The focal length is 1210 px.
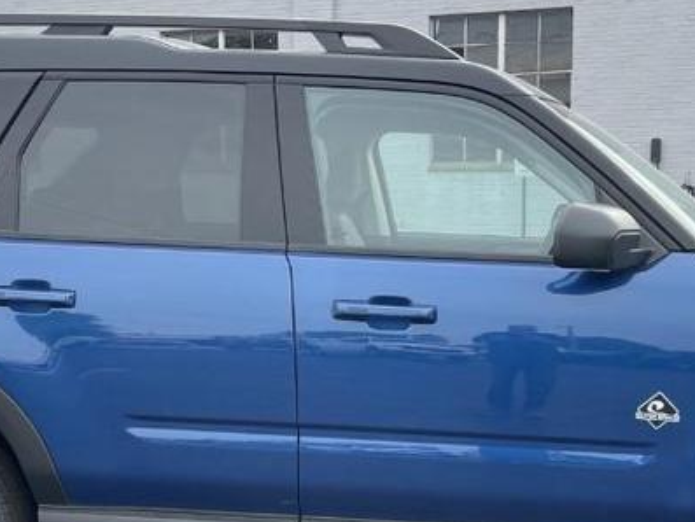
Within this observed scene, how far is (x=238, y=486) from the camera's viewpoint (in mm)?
3508

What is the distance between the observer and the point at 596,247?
3.19 m

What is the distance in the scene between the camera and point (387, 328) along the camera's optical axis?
11.1ft

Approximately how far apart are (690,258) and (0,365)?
201 centimetres

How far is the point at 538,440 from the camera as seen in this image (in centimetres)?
332

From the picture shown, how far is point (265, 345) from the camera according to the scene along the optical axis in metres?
3.44

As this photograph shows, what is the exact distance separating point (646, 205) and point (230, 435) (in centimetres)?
137

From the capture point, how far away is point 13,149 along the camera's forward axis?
3775 mm

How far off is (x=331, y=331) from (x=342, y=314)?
0.06 m

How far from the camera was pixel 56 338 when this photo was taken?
3.55 meters

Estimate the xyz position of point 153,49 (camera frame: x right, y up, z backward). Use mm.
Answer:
(-585, 633, -3778)

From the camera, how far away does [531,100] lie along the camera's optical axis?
142 inches

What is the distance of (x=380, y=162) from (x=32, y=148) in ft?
3.48

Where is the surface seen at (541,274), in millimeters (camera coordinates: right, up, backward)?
(544, -38, -3352)

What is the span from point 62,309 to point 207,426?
540mm

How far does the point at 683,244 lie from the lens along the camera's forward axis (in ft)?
11.1

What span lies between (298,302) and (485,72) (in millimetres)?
899

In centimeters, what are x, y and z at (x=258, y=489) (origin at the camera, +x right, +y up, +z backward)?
(-26, -67, -350)
